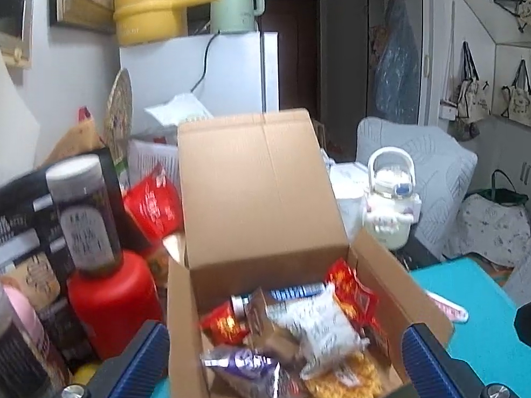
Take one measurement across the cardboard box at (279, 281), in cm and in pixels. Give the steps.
Physical span ≈ 27.3 cm
Edge pixels: (168, 293), (404, 269)
Apparent span = √((404 − 168)² + (293 − 269)²) = 237 px
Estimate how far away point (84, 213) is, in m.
0.27
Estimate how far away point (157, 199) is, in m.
0.55
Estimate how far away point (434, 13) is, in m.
1.51
